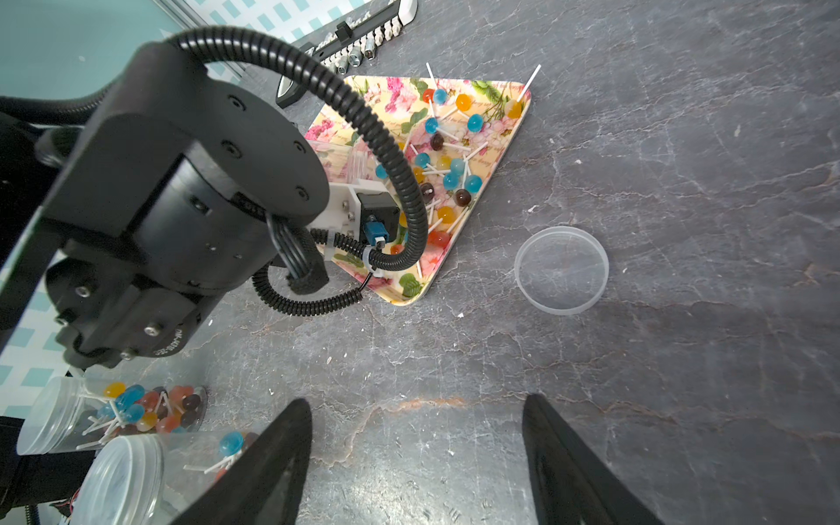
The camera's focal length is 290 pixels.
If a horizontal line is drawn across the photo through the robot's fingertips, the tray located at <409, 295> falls above it.
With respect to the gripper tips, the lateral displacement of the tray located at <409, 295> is 0.005 meters to the left.
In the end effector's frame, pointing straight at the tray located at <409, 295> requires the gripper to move down.
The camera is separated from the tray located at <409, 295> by 0.252 meters.
